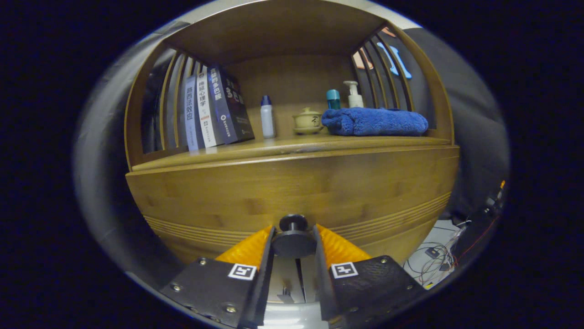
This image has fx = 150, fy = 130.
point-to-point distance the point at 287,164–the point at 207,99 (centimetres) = 32.7
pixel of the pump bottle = 353,95
